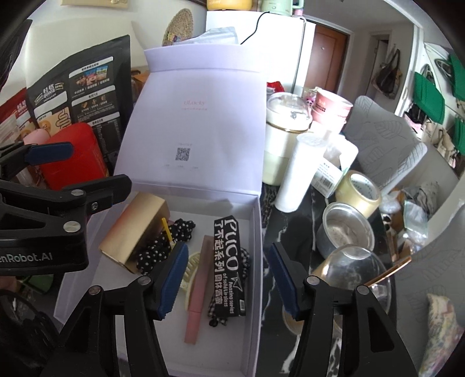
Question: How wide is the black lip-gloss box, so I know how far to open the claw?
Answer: Approximately 3.0 centimeters

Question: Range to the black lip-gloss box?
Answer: Approximately 15.1 centimeters

